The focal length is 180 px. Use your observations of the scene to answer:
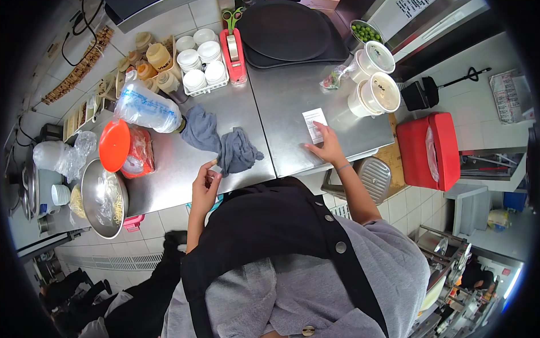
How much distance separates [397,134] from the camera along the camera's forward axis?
1.493 meters

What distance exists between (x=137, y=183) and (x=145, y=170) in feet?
0.330

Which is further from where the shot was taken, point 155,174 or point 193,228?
point 155,174

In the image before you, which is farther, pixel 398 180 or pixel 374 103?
pixel 398 180

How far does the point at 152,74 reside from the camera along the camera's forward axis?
40.9cm

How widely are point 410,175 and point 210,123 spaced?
1861 mm

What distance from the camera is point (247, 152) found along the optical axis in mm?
531

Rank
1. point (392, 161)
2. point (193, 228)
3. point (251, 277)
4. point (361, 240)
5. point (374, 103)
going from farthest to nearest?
point (392, 161) > point (374, 103) > point (193, 228) > point (361, 240) > point (251, 277)

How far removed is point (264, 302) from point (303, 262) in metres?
0.073

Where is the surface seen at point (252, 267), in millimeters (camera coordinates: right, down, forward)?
(-21, 115, 182)

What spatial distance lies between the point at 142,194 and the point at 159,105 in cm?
38.6

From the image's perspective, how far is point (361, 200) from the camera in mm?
397

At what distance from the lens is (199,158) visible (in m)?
0.551

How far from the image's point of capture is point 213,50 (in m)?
0.459

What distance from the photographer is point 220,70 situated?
19.32 inches

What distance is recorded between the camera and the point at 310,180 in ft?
4.741

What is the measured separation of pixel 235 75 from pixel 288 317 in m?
0.623

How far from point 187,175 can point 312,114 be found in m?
0.481

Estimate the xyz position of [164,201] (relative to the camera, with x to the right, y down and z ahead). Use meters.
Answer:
(-0.382, 0.119, 0.543)

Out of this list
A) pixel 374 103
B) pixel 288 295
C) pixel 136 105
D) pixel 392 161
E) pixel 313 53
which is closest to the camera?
pixel 288 295

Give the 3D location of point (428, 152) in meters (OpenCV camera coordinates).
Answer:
(1.360, -0.138, 1.042)

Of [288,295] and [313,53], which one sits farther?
[313,53]

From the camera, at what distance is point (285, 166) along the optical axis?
1.935 feet
